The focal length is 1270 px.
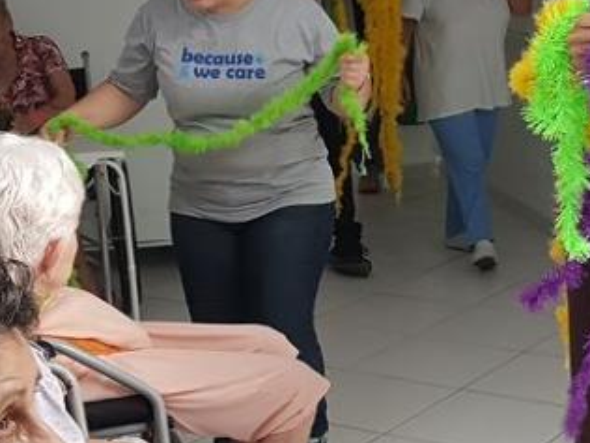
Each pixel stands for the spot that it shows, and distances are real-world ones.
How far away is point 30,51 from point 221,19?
1.96m

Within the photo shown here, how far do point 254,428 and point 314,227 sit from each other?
782mm

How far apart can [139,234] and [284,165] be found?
10.6 ft

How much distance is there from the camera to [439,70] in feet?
21.2

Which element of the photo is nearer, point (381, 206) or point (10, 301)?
point (10, 301)

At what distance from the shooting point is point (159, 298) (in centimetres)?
630

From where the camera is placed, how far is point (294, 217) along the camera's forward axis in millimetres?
3525

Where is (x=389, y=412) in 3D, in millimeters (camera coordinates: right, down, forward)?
(337, 679, 4517)

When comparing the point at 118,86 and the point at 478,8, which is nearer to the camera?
the point at 118,86

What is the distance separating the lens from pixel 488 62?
657 cm

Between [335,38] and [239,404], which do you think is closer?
[239,404]

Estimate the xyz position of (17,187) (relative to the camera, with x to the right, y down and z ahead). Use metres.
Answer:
(-0.52, -0.06, 2.52)

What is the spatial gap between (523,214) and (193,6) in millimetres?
4382

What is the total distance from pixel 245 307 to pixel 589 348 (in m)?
1.35

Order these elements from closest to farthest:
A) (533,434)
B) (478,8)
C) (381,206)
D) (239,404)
(239,404) → (533,434) → (478,8) → (381,206)

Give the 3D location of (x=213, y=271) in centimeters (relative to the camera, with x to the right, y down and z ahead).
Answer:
(-22, 14, 359)

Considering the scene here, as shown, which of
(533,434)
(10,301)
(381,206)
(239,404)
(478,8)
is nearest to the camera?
(10,301)

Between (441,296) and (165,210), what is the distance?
1542mm

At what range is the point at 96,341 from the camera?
9.26 feet

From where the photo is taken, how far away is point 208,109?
3.53 m

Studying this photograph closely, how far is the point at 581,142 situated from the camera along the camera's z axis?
7.93 feet

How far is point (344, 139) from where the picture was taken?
17.9 feet

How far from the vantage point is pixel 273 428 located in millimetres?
2983
